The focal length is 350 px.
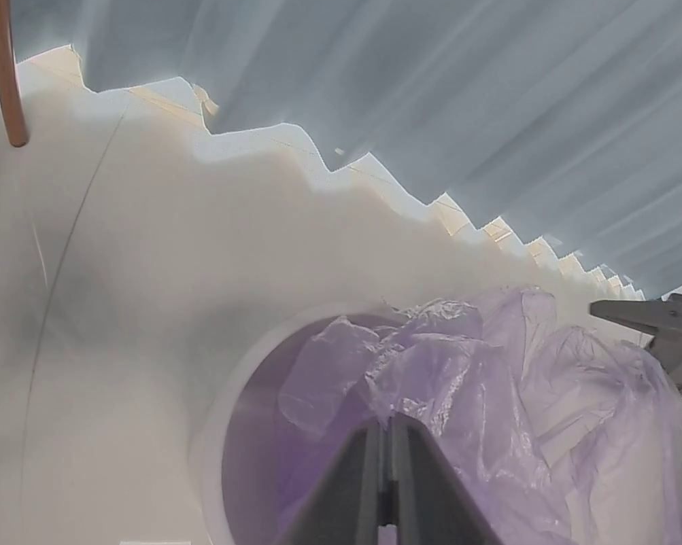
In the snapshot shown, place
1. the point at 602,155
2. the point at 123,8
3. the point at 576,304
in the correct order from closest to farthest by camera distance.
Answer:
the point at 123,8 → the point at 602,155 → the point at 576,304

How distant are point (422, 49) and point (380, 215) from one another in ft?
1.15

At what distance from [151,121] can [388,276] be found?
48.1cm

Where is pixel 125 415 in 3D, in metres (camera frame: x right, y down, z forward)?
(-0.229, 0.153, 0.334)

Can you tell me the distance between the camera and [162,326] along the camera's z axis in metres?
0.40

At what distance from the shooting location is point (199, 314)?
0.43 m

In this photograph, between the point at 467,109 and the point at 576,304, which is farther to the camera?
the point at 576,304

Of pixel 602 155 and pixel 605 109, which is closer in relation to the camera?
pixel 605 109

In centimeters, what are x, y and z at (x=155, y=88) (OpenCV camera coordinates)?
(-31.7, -29.8, 51.0)

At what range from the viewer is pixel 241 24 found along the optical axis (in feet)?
1.16

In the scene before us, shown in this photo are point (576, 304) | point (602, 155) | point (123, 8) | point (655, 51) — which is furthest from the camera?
point (576, 304)

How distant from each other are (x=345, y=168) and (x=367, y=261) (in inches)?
8.42

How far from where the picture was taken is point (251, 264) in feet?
1.64

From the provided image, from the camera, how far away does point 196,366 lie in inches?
15.66

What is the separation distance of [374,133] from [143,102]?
1.283 feet

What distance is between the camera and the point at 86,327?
1.137 feet

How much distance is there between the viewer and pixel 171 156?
0.50 metres

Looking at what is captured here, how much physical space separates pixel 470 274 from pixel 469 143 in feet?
1.08

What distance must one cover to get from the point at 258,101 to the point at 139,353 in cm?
39.0

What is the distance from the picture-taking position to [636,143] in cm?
57.9

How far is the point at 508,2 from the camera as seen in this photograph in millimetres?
391

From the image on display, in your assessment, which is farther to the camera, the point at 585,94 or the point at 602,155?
the point at 602,155

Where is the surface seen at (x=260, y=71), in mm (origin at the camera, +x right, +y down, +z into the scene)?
(-117, -273, 436)
